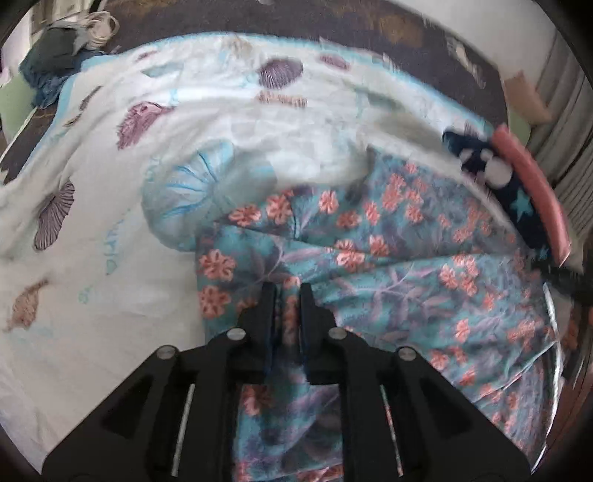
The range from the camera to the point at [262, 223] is 13.7 cm.
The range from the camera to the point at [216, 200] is 15.4 cm.
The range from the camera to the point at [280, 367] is 9.2 cm.
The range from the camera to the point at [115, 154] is 21.4 cm.
